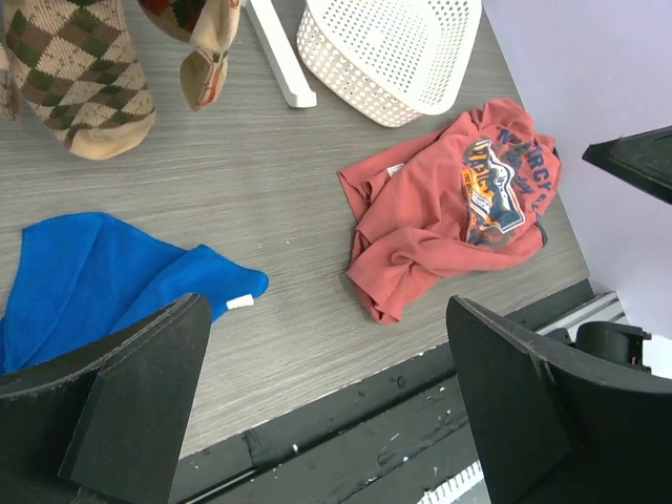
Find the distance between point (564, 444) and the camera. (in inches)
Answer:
3.0
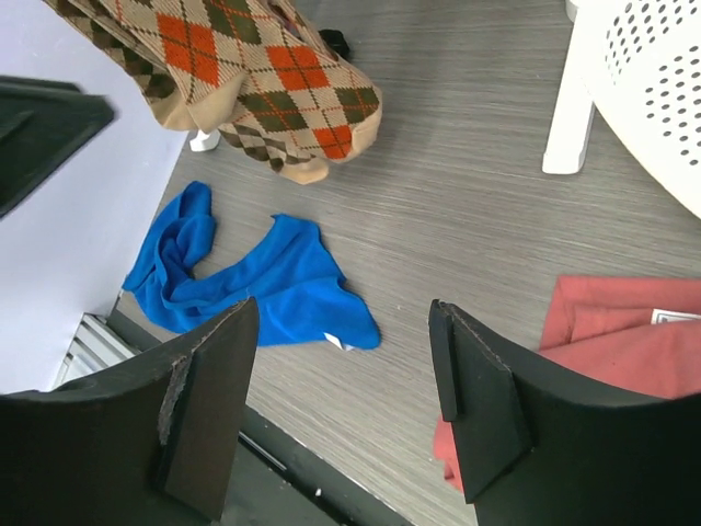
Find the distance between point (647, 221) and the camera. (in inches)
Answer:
13.4
